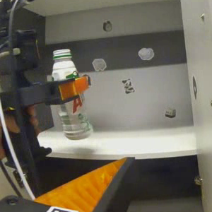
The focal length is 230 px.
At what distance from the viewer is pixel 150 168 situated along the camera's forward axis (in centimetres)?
69.7

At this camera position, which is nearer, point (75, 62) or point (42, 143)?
point (42, 143)

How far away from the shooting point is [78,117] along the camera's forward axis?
0.460 metres

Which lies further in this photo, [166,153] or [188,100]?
[188,100]

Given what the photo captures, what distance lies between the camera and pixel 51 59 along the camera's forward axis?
0.857 meters

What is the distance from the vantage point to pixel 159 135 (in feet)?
2.066

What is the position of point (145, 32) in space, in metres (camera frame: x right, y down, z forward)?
(0.133, -0.291, 0.741)

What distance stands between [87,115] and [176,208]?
19.45 inches

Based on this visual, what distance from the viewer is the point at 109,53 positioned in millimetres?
796

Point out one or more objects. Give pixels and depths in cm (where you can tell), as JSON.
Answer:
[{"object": "cable", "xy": [2, 116]}, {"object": "bottle", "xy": [76, 123], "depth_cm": 46.2}]

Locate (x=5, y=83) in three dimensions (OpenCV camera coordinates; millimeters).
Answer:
(-268, -48, 554)

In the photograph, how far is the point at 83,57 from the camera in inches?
32.50

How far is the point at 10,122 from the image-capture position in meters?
0.342

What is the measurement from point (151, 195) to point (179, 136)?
214mm

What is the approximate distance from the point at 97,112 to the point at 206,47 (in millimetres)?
676

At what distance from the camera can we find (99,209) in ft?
0.334

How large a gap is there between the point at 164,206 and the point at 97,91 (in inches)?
19.60

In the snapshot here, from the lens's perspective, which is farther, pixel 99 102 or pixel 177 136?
pixel 99 102
